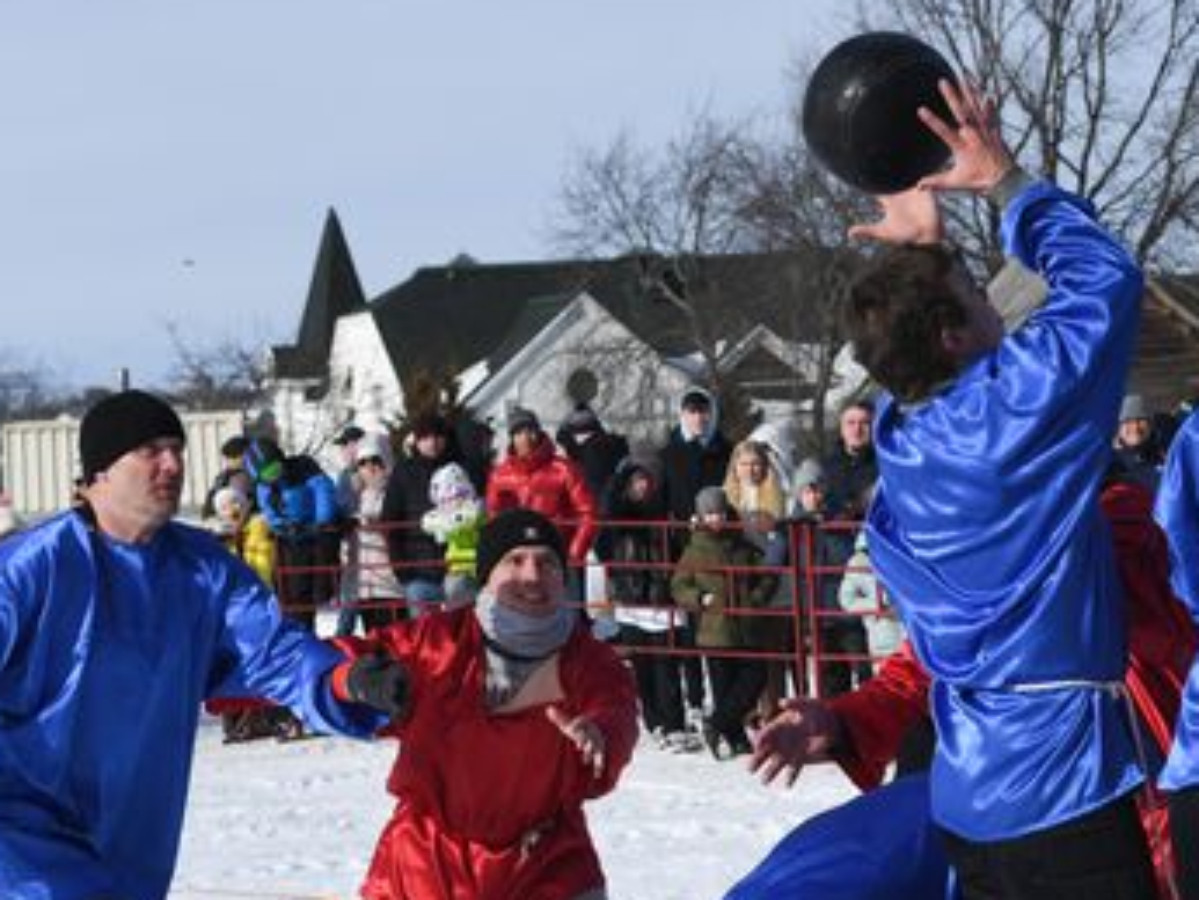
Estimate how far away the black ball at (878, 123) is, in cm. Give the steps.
Edge pixels: (878, 30), (878, 196)
True size ≈ 26.9 cm
Size in pixels = 196 − 30 = 166 px
Focal length ≈ 2740 px
Depth = focal length × true size ÷ size in pixels = 2740 × 26.9 ÷ 166 = 444.0 cm
